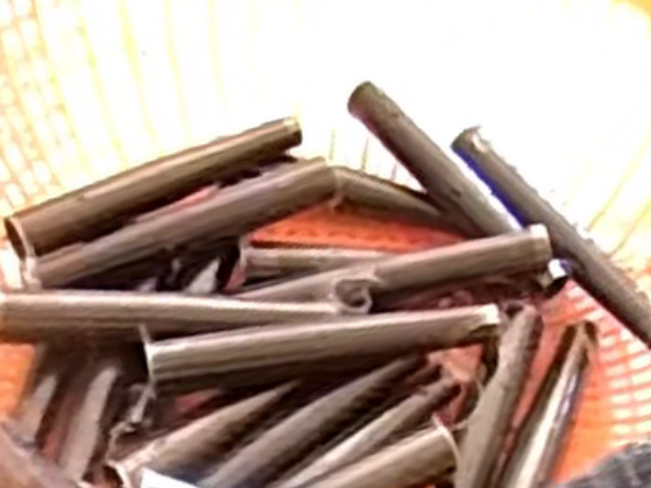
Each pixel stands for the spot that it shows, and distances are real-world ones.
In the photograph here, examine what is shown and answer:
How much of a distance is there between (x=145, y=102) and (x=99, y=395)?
17.1 cm

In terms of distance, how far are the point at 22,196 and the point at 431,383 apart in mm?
213

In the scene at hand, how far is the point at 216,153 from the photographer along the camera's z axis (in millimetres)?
603

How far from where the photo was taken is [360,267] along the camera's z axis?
1.840 ft

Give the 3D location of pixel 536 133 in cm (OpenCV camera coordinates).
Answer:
(10.6, -5.5, 63.6)

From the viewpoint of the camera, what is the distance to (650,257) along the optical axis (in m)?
0.591

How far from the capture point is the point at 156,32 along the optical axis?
0.622m

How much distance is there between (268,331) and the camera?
530mm

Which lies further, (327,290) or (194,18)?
(194,18)

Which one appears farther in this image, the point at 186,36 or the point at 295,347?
the point at 186,36

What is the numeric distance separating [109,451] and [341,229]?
168 mm

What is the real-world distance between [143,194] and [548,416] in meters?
0.209

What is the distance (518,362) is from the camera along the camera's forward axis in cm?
55.1

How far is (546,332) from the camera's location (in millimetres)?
571

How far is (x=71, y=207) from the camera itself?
565 mm

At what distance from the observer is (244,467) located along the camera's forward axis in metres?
0.507

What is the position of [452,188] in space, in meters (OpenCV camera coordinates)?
(0.060, -0.026, 0.604)

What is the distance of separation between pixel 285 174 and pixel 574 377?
15.8cm

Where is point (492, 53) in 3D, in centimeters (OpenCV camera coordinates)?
(8.3, -9.4, 63.4)

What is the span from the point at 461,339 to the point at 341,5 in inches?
7.85
